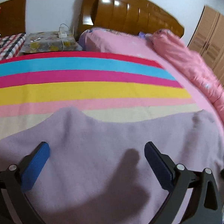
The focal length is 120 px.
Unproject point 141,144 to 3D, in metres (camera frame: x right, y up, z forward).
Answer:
(0.041, -0.043, 0.146)

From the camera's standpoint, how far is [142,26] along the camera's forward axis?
43.95 inches

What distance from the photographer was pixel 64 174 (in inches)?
3.69

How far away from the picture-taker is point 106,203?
0.087 meters

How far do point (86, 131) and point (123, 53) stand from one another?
623 millimetres

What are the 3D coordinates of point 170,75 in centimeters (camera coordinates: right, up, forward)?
(22.2, 13.4, 38.0)

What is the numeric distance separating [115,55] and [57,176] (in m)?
0.340

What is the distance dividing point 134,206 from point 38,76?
246 mm

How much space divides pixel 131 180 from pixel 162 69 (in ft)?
1.357

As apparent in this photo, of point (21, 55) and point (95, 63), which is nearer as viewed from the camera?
point (95, 63)

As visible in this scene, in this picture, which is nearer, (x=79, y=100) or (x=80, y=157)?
(x=80, y=157)

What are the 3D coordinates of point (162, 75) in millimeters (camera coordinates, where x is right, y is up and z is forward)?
(171, 122, 348)

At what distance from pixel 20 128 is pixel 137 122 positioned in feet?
0.529

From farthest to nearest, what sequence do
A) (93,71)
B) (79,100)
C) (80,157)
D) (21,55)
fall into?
(21,55)
(93,71)
(79,100)
(80,157)

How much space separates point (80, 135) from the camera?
0.402ft

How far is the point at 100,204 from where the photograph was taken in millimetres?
85

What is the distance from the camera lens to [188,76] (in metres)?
0.723

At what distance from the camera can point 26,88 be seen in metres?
0.150

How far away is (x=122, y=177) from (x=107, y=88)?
151mm

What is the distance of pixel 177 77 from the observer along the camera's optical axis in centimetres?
67.3

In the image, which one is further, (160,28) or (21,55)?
(160,28)

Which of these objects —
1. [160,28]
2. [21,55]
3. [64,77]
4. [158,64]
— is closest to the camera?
[64,77]

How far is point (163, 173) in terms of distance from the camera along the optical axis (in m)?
0.075
